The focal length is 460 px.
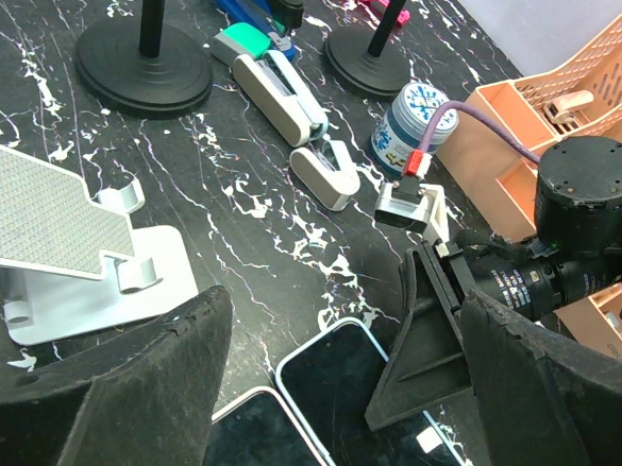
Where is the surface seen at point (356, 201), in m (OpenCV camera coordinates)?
(0.044, -0.030, 0.437)

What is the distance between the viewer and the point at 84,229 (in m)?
0.247

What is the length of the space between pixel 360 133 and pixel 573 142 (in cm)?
25.1

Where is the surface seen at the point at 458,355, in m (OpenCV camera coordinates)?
(0.095, 0.079, 0.286)

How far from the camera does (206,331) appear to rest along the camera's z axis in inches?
4.98

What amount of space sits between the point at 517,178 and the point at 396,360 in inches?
10.86

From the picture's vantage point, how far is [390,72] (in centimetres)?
53.5

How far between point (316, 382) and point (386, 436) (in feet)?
0.209

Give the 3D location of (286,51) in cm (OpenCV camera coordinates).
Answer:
(-2.5, -19.6, 50.2)

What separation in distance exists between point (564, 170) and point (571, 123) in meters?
0.453

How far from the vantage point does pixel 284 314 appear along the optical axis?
0.352 meters

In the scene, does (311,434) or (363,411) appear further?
(363,411)

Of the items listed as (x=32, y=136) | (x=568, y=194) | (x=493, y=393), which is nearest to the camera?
(x=493, y=393)

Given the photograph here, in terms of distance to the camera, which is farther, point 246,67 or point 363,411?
point 246,67

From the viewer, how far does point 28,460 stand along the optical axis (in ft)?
0.195

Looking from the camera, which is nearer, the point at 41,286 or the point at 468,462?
the point at 41,286

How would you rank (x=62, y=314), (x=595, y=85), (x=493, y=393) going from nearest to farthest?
(x=493, y=393)
(x=62, y=314)
(x=595, y=85)

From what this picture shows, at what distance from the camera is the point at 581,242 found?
0.877ft

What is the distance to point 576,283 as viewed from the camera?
294mm

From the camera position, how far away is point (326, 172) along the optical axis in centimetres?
40.4

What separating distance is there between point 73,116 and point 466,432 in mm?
399

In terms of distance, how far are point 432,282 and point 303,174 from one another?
176 millimetres

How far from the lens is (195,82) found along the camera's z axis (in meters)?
0.419
